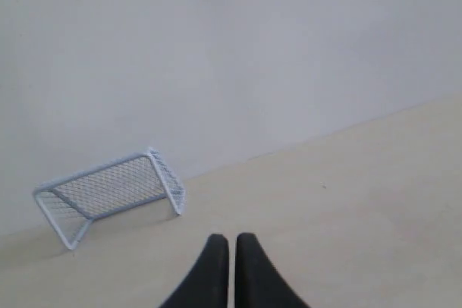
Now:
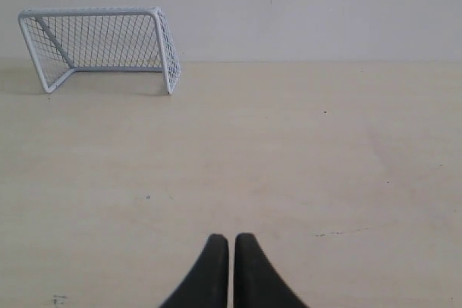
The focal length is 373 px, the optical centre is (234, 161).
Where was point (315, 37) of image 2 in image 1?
[293, 123]
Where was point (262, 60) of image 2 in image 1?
[254, 157]
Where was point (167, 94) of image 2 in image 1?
[177, 215]
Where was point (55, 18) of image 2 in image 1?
[65, 184]
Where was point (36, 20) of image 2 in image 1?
[49, 191]
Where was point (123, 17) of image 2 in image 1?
[123, 164]
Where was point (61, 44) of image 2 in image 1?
[75, 202]
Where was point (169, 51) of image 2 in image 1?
[169, 178]
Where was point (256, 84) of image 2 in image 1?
[254, 181]
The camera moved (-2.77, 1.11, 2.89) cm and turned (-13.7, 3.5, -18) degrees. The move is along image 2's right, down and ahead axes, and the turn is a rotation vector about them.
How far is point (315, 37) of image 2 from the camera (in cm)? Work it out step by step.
Match in image 1: (293, 123)
Lens distortion: small
Corrected for the turn = (293, 123) rotated by (13.7, -3.5, 18) degrees = (296, 49)
Disparity in x = 296 - 315 = -19 px
Pixels from centre = 296 - 234 = 62 px
Depth = (focal length × move right - pixels from centre × move ahead) / disparity = (373 × (-2.77) - 62 × 2.89) / (-19) = (-1033.21 - 179.18) / (-19) = -1212.39 / (-19) = 63.8 cm
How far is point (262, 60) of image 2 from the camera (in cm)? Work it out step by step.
Match in image 1: (254, 157)
Lens distortion: small
Corrected for the turn = (254, 157) rotated by (13.7, -3.5, 18) degrees = (246, 70)
Disparity in x = 246 - 262 = -16 px
Pixels from centre = 246 - 234 = 12 px
Depth = (focal length × move right - pixels from centre × move ahead) / disparity = (373 × (-2.77) - 12 × 2.89) / (-16) = (-1033.21 - 34.68) / (-16) = -1067.89 / (-16) = 66.7 cm
